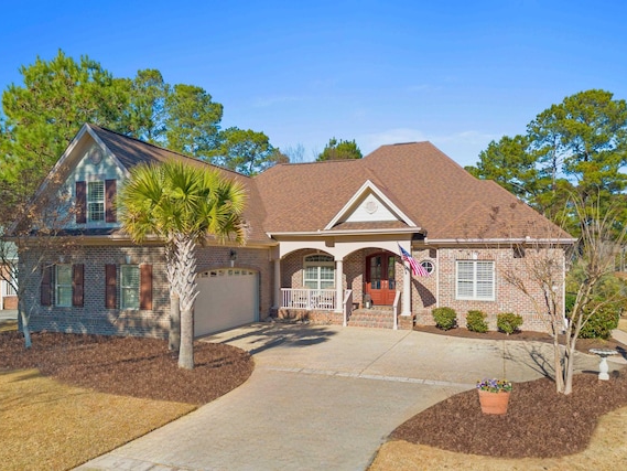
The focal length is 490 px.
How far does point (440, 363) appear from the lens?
44.5ft

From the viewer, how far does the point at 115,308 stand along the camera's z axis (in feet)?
56.6

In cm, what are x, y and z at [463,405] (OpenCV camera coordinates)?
(287, 325, 926)

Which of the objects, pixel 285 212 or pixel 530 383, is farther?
pixel 285 212

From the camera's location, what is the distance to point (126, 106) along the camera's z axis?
26.9 meters

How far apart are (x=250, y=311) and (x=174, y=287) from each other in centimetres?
855

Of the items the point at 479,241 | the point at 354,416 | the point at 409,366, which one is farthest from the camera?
the point at 479,241

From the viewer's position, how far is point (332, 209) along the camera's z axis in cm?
2194

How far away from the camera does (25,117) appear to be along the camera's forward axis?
24.2m

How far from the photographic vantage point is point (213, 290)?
1834 centimetres

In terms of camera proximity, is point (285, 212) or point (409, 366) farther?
point (285, 212)

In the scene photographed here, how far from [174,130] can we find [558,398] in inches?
1637

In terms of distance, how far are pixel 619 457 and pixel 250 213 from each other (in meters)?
17.3

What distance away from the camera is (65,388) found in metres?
10.9

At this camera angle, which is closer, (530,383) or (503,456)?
(503,456)

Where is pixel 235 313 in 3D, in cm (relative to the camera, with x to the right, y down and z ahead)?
(-317, 318, 1977)

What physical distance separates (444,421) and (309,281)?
14.8m

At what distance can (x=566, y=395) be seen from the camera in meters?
9.74

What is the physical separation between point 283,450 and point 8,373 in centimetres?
879

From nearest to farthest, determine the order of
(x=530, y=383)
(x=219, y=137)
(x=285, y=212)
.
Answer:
(x=530, y=383)
(x=285, y=212)
(x=219, y=137)

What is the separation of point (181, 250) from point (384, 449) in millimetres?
7036

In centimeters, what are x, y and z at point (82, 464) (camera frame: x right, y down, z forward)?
(-333, 330, 705)

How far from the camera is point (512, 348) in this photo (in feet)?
51.7
